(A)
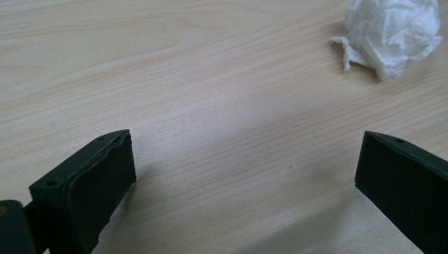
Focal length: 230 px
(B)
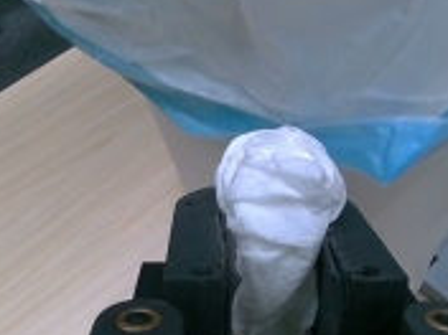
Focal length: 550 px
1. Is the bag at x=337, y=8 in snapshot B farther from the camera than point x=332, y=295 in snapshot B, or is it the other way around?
The bag at x=337, y=8 in snapshot B
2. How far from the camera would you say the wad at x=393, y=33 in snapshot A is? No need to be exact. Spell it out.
Eleven centimetres
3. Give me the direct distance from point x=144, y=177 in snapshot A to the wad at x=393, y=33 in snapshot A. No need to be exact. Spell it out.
Thirteen centimetres
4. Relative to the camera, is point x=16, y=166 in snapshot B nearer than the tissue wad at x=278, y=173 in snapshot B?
No
